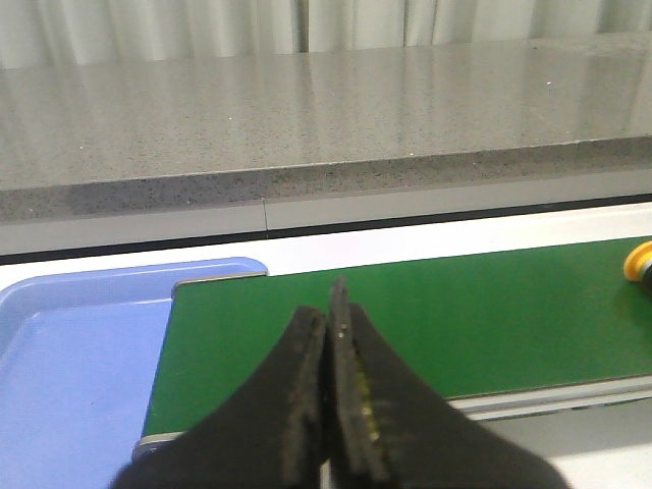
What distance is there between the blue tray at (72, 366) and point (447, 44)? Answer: 39.1 inches
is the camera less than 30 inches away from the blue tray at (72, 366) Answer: yes
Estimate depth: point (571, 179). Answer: 24.5 inches
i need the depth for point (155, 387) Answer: 12.7 inches
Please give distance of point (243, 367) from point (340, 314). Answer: 10.0 inches
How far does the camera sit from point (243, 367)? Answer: 13.2 inches
